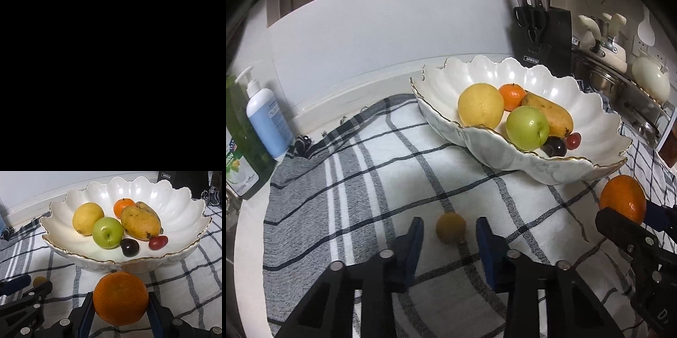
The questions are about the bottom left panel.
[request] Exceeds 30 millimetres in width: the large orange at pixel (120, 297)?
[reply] yes
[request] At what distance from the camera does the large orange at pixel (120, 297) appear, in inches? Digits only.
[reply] 3.8
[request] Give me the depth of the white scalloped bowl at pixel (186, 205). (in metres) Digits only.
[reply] 0.239
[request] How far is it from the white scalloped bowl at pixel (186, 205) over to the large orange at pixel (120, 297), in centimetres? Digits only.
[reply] 23.5
